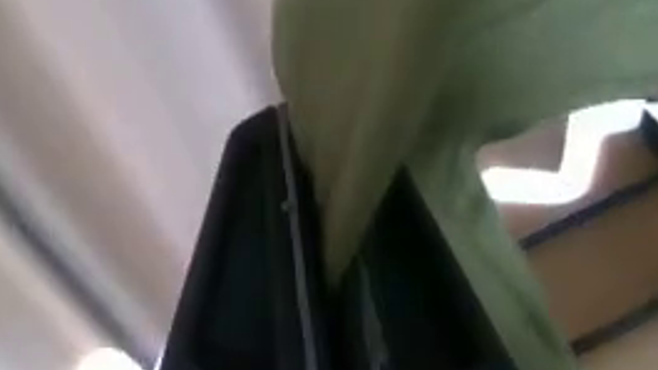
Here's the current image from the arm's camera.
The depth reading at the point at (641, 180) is one hundred fifteen centimetres.
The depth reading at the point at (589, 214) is one hundred fifteen centimetres.
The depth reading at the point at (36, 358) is one hundred nine centimetres.
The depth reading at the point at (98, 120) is eighty-eight centimetres.
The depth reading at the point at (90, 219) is ninety-three centimetres.
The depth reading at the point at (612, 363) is one hundred two centimetres.
